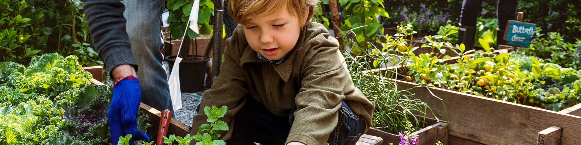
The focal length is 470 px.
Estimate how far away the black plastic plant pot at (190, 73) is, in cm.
344.3
